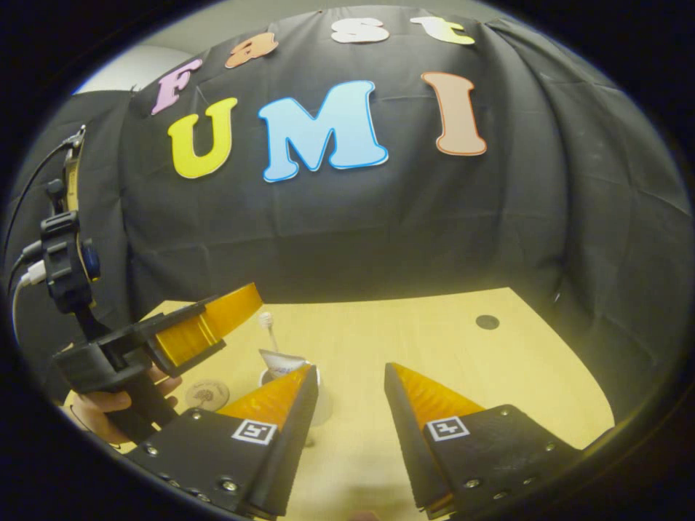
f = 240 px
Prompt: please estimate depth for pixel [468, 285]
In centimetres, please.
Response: 62.2 cm

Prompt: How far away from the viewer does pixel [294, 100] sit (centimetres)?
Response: 52.7 cm

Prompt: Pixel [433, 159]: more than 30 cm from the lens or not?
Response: yes

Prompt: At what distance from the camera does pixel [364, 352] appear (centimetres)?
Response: 39.5 cm

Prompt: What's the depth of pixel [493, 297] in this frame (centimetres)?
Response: 48.5 cm

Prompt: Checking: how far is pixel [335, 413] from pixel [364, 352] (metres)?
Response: 0.150 m

